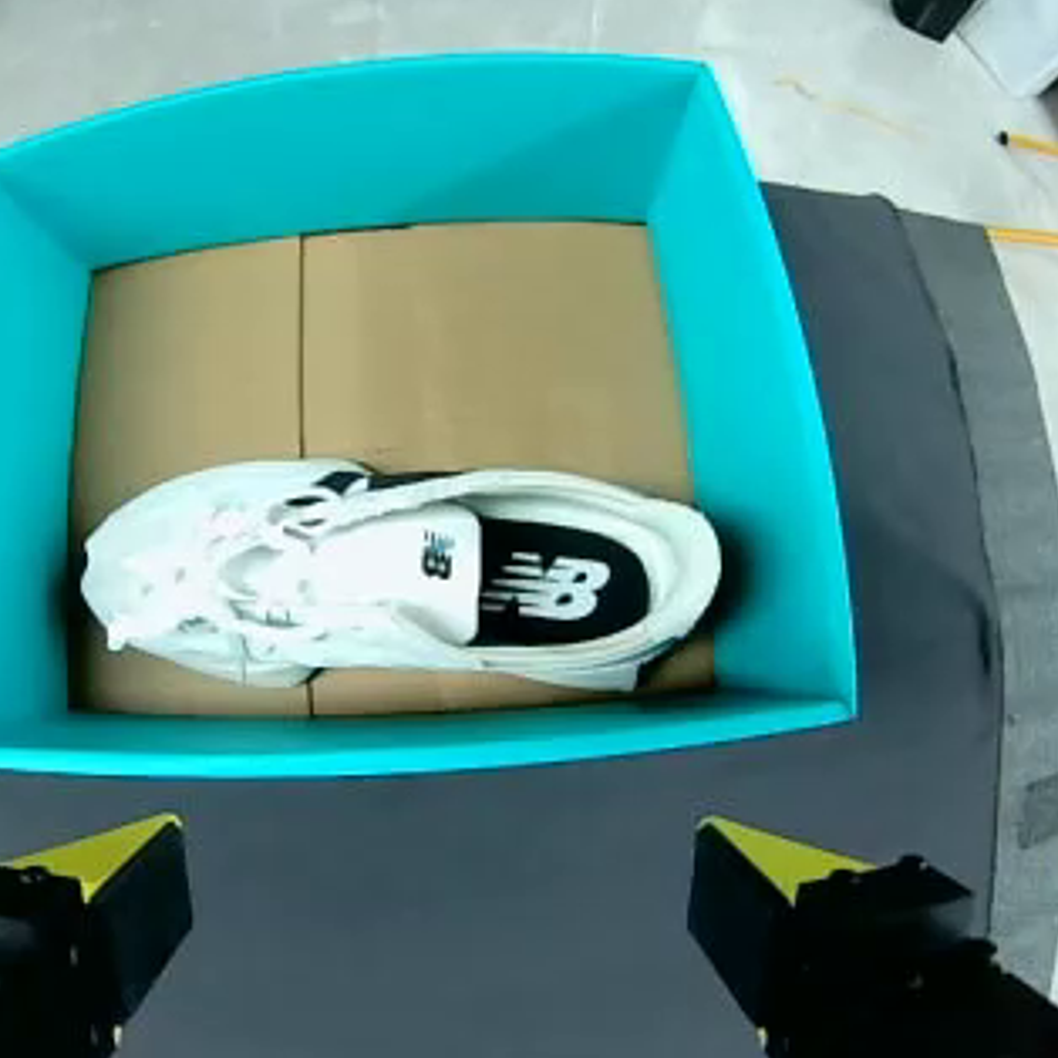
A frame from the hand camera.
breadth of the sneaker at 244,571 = 7.2 cm
